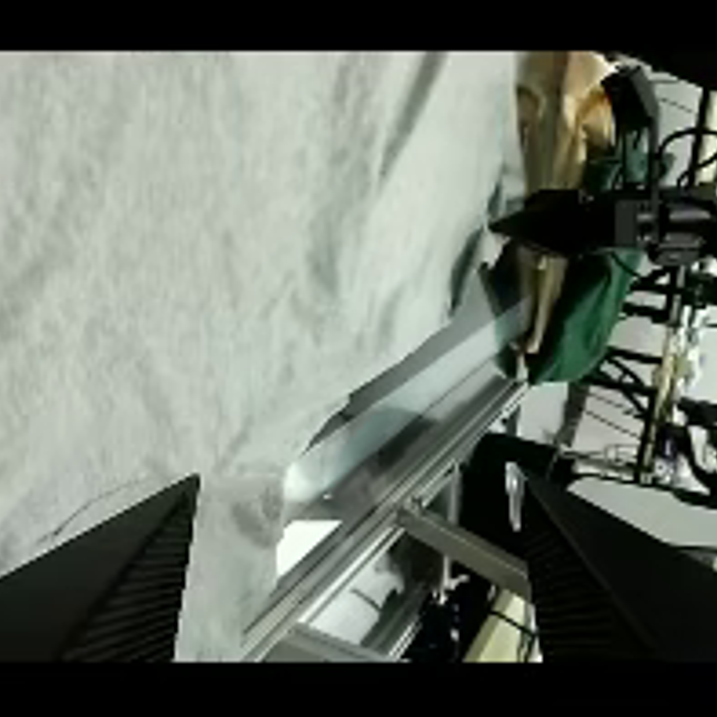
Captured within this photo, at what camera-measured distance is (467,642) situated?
91.9 centimetres

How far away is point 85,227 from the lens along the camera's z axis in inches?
12.33

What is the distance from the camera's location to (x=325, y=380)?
51.1 cm

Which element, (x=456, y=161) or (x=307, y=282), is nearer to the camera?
(x=307, y=282)

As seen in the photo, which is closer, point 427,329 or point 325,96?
point 325,96

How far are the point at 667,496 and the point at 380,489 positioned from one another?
0.814 feet

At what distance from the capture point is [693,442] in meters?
2.879

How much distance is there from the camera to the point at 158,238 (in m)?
0.351

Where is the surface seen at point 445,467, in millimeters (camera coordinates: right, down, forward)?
(74, 93, 740)

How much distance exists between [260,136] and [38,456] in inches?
7.21

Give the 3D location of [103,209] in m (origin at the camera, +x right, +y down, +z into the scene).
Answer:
(-0.094, -0.055, 0.321)

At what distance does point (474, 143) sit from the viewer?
2.297ft

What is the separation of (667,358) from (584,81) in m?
2.029

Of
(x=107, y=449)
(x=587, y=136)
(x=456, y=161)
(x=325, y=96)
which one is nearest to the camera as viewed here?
(x=107, y=449)

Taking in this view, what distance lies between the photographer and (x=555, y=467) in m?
0.781

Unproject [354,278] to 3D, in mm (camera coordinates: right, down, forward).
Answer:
(-2, -49, 532)

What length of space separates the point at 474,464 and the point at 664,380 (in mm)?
2212

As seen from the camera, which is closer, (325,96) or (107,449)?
(107,449)

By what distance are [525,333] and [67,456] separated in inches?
28.97

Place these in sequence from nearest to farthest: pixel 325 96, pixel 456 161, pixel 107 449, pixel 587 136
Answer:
pixel 107 449
pixel 325 96
pixel 456 161
pixel 587 136

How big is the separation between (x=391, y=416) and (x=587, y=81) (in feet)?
1.494

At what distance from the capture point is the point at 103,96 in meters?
0.313

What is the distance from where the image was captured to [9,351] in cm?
28.8
